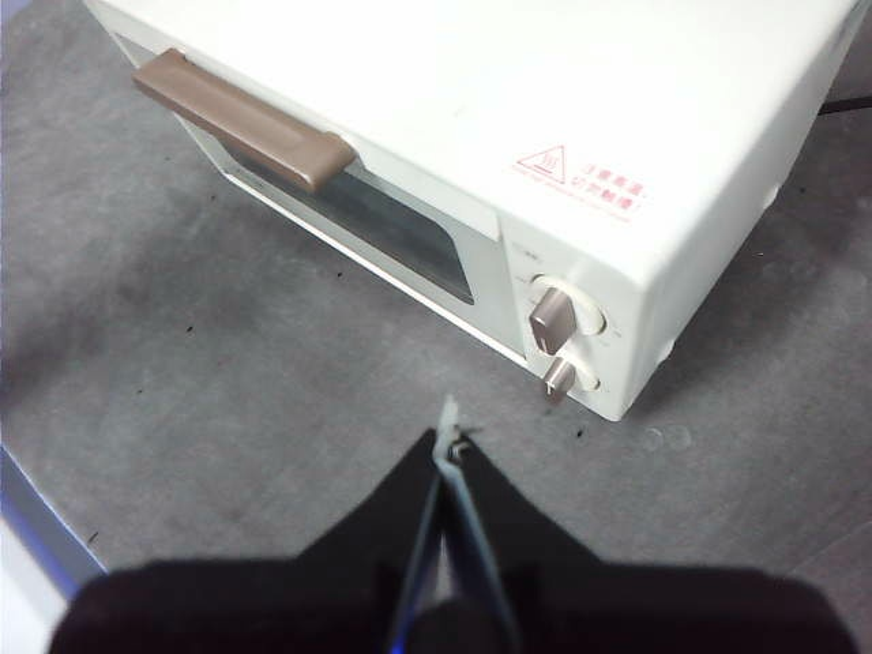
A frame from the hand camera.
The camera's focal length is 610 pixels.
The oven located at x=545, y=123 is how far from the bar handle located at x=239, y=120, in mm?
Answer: 142 millimetres or so.
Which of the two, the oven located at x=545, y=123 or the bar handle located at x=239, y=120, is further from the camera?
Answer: The bar handle is deeper.
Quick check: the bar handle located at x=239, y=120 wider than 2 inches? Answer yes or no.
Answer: no
